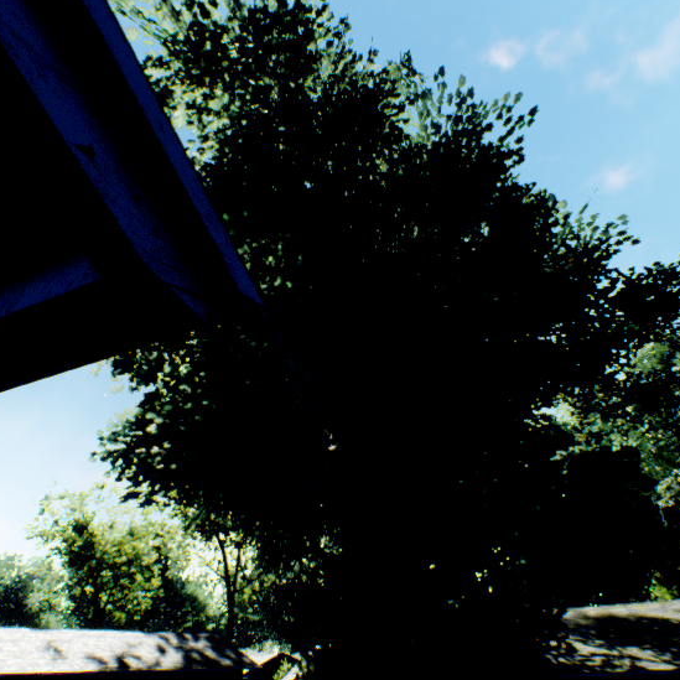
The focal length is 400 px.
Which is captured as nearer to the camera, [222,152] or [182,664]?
[222,152]

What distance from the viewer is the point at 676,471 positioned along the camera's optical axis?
1187 inches

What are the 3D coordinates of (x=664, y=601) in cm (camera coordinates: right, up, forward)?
(1461, -1173, 1817)

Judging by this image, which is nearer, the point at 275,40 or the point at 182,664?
the point at 275,40

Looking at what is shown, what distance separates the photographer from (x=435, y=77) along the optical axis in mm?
17531

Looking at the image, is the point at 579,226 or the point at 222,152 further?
the point at 579,226

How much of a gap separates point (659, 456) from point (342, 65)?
119ft

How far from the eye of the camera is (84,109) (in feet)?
2.34

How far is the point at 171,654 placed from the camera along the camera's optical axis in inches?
1029

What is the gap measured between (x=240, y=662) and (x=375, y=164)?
32.8m

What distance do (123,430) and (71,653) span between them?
54.9 feet

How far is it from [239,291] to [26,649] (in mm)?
32296

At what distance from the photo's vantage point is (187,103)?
11.6 meters

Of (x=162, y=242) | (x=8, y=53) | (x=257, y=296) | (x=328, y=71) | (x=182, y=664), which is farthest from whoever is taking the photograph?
(x=182, y=664)

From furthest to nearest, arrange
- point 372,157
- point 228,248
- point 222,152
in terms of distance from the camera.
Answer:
point 372,157, point 222,152, point 228,248

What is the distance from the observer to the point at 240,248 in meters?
9.17

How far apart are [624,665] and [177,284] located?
19218mm

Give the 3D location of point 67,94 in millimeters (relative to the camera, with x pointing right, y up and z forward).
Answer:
(-478, 431, 682)

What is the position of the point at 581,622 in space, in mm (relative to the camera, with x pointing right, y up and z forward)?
(10400, -12134, 17424)

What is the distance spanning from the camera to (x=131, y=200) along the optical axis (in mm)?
771

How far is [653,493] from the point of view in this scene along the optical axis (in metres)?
31.6

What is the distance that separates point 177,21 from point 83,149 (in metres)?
14.1

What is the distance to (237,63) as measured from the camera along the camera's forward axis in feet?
34.1
